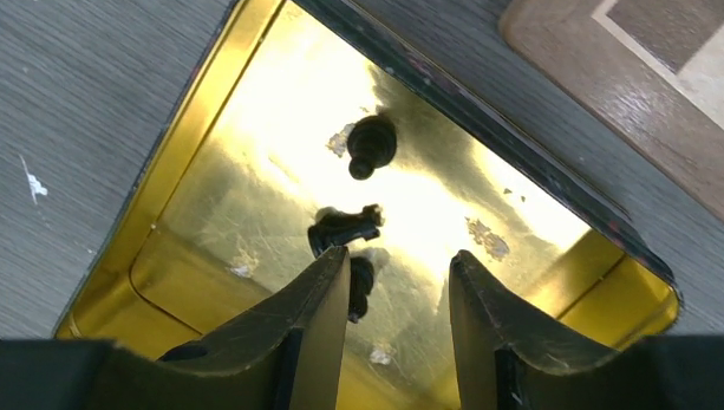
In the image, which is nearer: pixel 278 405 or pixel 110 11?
pixel 278 405

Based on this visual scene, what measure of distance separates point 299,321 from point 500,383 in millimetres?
37

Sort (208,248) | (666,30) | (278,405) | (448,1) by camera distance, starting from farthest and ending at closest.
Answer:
(208,248), (448,1), (666,30), (278,405)

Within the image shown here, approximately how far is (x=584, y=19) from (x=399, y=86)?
70mm

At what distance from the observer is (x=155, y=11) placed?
0.204 metres

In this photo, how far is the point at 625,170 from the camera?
0.637ft

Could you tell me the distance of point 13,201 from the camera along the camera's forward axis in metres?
0.250

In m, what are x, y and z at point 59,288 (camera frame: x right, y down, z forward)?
(-0.149, 0.042, 0.266)

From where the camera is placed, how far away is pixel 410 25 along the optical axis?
7.41 inches

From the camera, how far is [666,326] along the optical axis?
0.512ft

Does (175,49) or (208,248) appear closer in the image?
(175,49)

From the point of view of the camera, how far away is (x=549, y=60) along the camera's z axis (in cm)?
16.0

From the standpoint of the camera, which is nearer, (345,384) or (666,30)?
(666,30)

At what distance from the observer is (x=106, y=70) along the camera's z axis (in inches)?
8.53

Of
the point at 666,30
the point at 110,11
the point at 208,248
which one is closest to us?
the point at 666,30

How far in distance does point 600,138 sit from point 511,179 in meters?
0.037

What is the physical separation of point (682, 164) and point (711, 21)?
0.153 ft

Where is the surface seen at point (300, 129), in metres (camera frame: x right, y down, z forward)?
(-0.024, -0.030, 0.208)

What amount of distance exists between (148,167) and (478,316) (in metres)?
0.124

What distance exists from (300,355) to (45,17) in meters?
0.201

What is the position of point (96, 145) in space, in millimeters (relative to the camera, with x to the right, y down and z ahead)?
(-115, -26, 231)

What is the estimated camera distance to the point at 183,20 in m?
0.203

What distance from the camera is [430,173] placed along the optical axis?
205 mm
